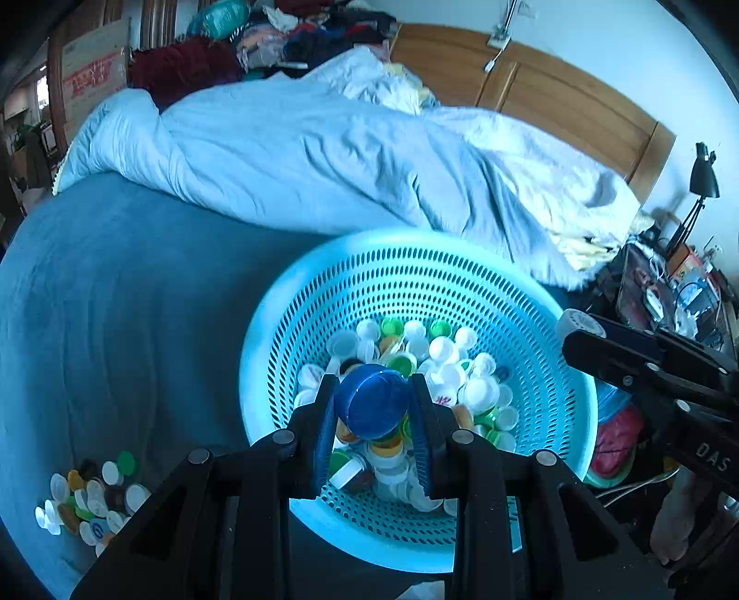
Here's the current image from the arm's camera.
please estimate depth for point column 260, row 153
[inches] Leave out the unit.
20
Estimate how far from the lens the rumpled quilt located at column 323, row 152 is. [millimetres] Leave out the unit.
501
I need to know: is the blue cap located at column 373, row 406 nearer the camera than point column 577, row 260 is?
Yep
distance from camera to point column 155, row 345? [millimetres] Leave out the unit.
296
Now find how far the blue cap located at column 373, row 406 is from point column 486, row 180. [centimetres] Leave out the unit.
55
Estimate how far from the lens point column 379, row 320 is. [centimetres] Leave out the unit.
37
